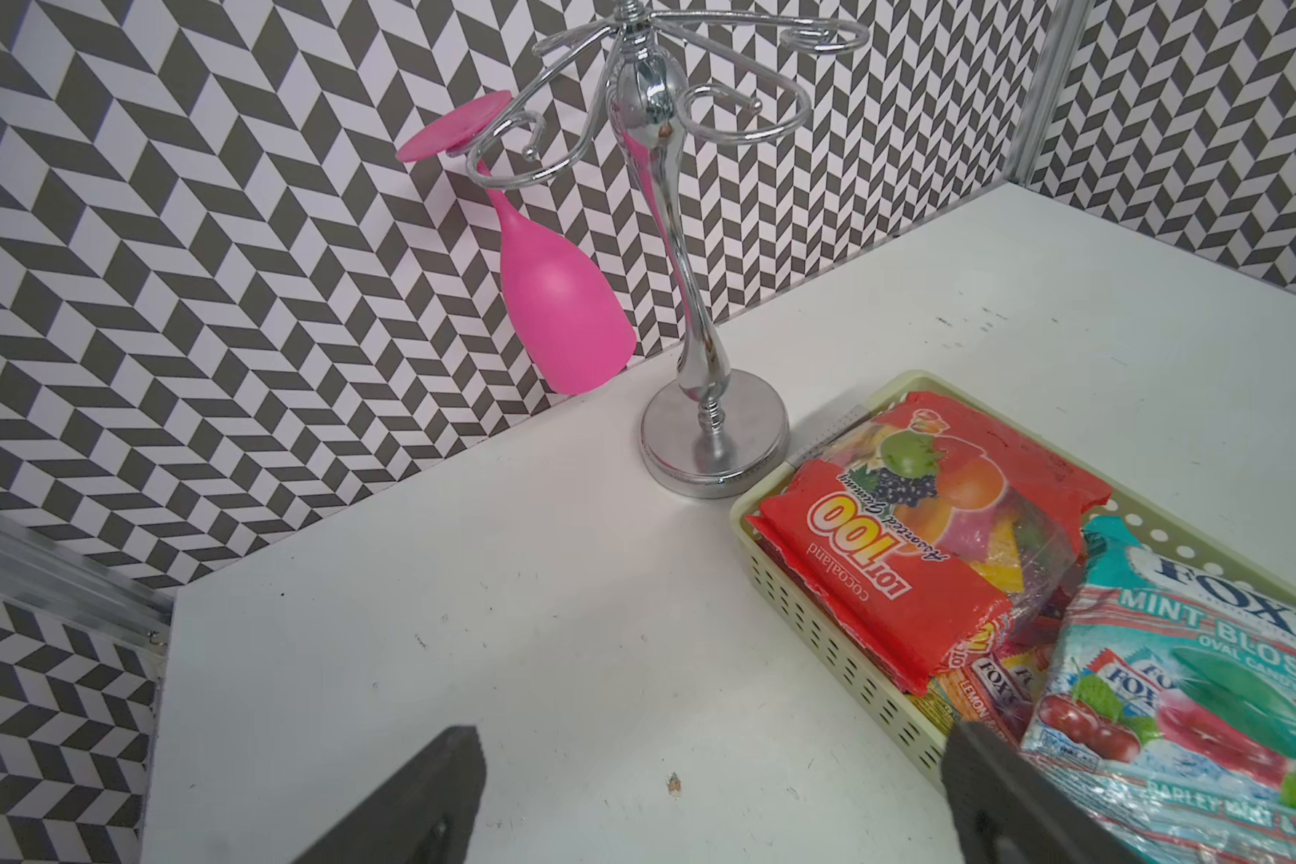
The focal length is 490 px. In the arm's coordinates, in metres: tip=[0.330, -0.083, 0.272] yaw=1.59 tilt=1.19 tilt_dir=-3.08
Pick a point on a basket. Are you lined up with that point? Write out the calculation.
Basket: at (819, 618)
Going straight down, the gripper lands at: (745, 854)
Gap right in the image ≈ 0.058 m
Gap up in the image ≈ 0.104 m
Image right, in the arm's axes = (cos(yaw), sin(yaw)) = (cos(1.59), sin(1.59)) = (-0.019, 1.000)
Image up, in the arm's axes = (-sin(yaw), cos(yaw)) = (-1.000, -0.019)
Move = gap right * image right + gap up * image up = 0.058 * (-0.019, 1.000) + 0.104 * (-1.000, -0.019) = (-0.105, 0.056) m
Target = tip + move = (0.330, -0.083) + (-0.105, 0.056) = (0.225, -0.027) m
Distance to move = sqrt((-0.105)^2 + 0.056^2) = 0.119 m
Lined up (within 0.02 m)? 0.119 >= 0.02, so no
